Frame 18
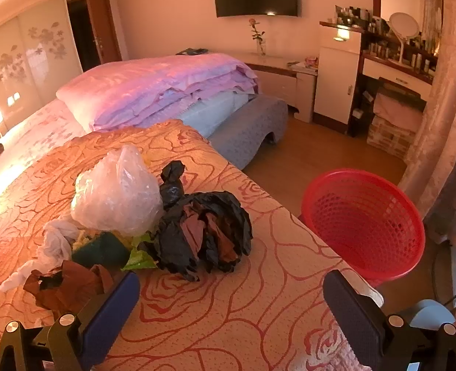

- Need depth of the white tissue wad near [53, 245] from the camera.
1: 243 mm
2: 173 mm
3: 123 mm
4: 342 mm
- 2
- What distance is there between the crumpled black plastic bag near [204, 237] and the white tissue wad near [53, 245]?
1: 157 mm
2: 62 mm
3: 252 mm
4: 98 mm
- 1
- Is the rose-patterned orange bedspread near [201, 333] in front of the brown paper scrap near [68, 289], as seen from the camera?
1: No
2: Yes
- 1
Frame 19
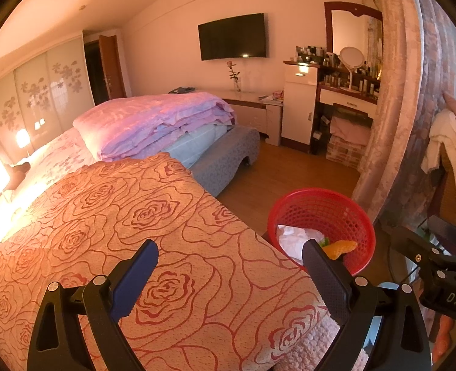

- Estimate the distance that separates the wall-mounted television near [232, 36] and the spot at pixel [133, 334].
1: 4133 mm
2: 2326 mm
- 2
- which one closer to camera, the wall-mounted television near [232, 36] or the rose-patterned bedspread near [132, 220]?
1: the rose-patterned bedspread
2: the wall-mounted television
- 1
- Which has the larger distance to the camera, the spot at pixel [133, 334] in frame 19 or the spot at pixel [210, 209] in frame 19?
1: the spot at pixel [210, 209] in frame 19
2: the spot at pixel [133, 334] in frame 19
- 1
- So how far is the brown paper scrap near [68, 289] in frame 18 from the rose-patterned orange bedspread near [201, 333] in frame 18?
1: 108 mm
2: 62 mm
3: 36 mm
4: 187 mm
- 1
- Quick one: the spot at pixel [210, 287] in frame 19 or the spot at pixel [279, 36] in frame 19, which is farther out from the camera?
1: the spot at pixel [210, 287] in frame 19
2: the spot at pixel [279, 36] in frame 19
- 2
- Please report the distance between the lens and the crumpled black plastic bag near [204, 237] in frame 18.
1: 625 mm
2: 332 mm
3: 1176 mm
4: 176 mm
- 4
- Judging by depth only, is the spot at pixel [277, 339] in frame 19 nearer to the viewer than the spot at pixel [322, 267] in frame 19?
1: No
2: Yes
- 1
